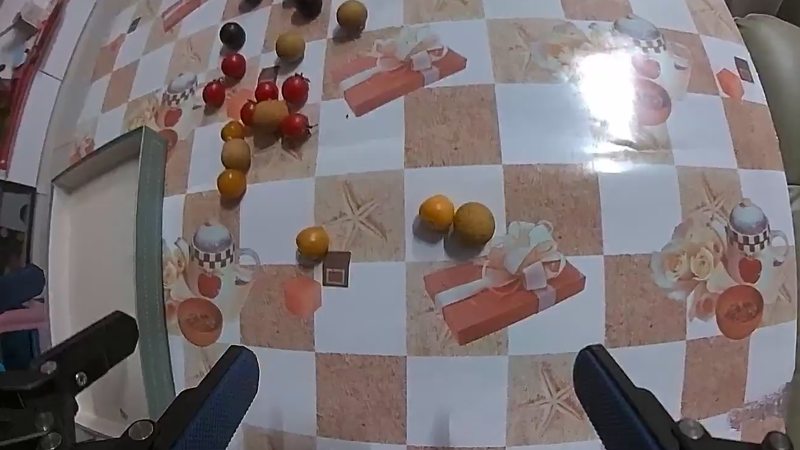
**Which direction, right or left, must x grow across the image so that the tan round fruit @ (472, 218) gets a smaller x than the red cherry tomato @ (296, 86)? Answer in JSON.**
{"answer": "left"}

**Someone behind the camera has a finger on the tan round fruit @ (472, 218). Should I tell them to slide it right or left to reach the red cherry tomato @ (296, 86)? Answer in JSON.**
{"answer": "left"}

